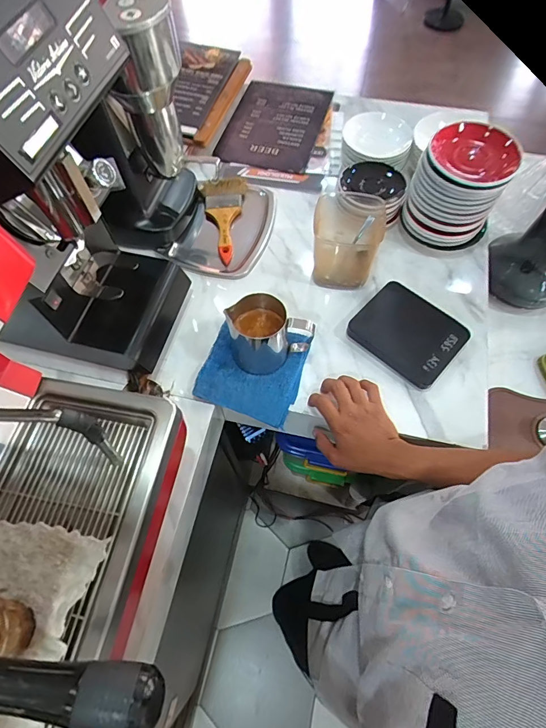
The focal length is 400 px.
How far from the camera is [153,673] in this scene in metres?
0.254

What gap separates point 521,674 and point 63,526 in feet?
1.250

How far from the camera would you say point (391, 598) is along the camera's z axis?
37.1 cm

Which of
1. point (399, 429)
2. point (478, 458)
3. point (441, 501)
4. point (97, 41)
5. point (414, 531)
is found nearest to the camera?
point (97, 41)

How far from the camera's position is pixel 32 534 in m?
0.381

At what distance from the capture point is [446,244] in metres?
0.682

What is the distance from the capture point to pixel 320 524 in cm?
138.0

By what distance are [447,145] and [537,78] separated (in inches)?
85.92

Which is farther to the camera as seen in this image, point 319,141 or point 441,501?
point 319,141

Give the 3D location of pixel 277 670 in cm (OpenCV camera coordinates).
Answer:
(1.5, 92.8, 121.6)

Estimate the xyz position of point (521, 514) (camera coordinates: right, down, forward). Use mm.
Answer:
(180, 109, 292)

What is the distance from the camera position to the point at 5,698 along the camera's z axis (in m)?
0.232

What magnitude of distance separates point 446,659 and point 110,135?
0.711 m

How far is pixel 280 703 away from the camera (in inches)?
46.14

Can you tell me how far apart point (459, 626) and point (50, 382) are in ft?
1.476

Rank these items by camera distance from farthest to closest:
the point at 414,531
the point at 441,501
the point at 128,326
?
the point at 128,326 → the point at 441,501 → the point at 414,531

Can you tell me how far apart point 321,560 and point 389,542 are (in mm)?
964

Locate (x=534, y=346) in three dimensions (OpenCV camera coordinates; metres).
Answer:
(0.464, -0.032, 0.712)

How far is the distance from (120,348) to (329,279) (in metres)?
0.365

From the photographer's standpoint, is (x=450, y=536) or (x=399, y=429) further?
(x=399, y=429)

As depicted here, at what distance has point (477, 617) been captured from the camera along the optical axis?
0.873 feet

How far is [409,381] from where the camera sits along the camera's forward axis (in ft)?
1.984

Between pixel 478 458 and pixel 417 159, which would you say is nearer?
pixel 478 458
